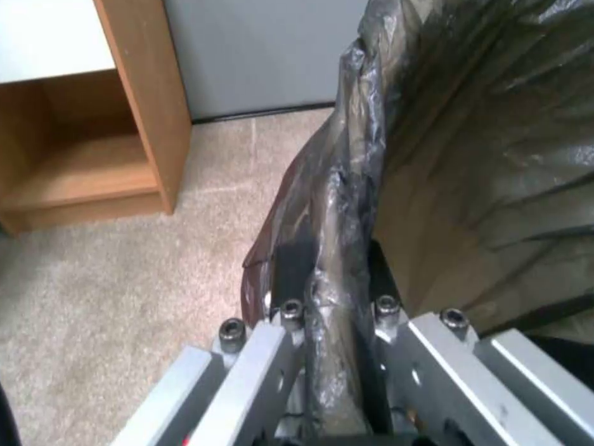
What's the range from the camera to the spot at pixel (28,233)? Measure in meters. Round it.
That's 0.75 m.

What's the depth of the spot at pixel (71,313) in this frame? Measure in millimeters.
615 mm.

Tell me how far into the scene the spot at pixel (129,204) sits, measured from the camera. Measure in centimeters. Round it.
Roughly 76 cm.

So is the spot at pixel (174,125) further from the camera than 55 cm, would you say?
Yep.

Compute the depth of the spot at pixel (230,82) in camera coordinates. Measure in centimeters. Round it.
About 96 cm.

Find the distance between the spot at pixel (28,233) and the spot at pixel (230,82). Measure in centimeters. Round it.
It's about 60 cm.

